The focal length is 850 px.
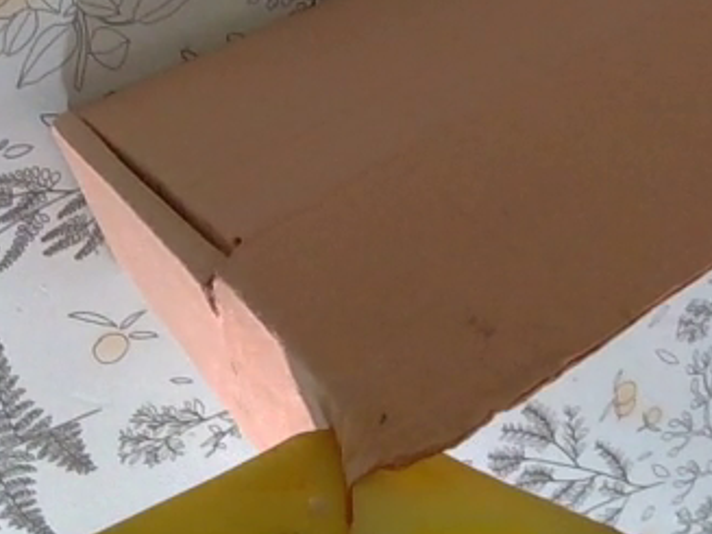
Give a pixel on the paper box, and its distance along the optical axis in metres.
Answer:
(569,144), 0.114 metres

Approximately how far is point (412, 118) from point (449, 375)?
0.051 metres

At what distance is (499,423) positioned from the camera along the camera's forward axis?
0.284 m

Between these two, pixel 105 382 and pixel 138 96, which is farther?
pixel 105 382

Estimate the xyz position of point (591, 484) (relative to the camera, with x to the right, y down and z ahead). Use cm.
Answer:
(8.4, 7.7, 31.5)

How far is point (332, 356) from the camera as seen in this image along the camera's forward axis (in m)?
0.096

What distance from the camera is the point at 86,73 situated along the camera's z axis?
187mm

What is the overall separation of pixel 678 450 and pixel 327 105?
248 mm

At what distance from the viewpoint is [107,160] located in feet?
0.496

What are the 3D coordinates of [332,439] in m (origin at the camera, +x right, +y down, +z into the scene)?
(-0.003, 0.018, 0.090)

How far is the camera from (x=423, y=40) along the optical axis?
15.7cm

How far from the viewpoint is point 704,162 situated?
0.350 ft

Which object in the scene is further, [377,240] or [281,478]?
[377,240]

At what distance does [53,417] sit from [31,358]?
0.017 metres

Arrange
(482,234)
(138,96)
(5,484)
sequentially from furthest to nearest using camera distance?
(5,484) > (138,96) > (482,234)

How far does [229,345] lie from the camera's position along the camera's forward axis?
124 millimetres

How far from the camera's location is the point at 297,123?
0.142 m
